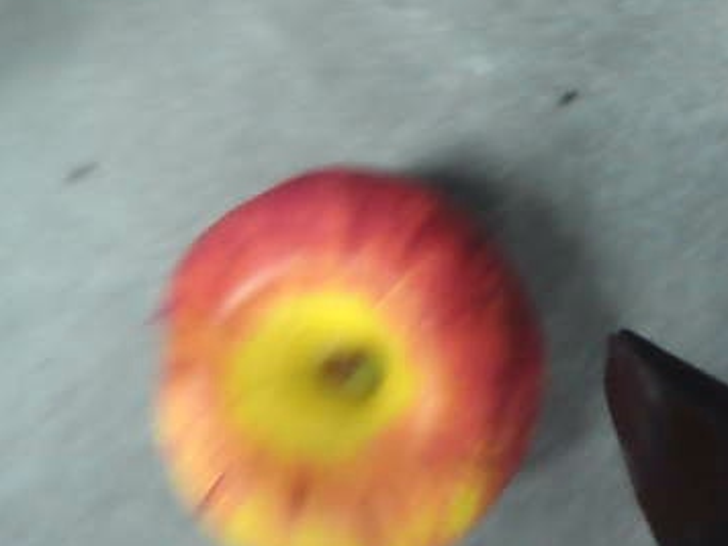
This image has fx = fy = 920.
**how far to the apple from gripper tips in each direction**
0.012 m to the right / 0.021 m down / 0.025 m forward

